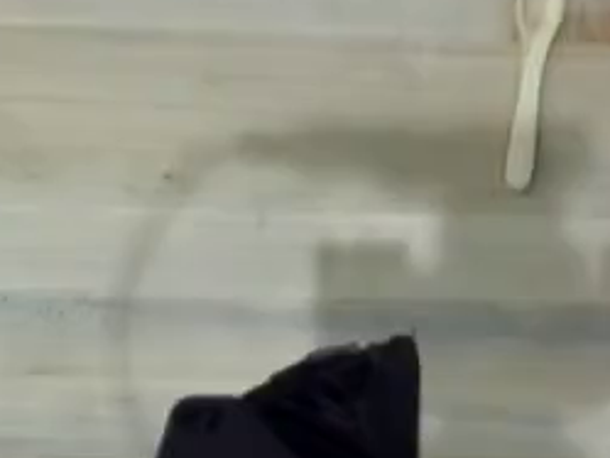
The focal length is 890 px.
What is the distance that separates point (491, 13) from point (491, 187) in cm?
8.9

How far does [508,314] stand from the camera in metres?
0.46

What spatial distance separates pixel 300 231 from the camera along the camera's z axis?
0.47 meters

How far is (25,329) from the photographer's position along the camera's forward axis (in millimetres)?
490

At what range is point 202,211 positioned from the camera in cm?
47.8

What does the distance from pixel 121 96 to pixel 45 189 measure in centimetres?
6.2

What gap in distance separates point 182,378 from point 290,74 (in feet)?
0.56

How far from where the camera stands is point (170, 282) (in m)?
0.48

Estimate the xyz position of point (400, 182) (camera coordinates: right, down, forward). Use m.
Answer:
(0.051, -0.024, 0.467)

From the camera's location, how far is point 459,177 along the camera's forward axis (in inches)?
18.28

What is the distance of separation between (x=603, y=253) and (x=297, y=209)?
16.3 centimetres

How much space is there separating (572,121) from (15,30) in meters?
0.29

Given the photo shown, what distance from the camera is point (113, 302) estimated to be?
48.5 centimetres

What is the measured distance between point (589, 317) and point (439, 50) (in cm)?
16.1

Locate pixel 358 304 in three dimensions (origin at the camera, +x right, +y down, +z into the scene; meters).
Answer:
(0.029, 0.040, 0.472)

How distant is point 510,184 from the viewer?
18.00 inches

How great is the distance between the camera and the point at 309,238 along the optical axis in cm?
47.3

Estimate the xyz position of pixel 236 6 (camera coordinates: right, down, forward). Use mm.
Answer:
(-33, -113, 474)
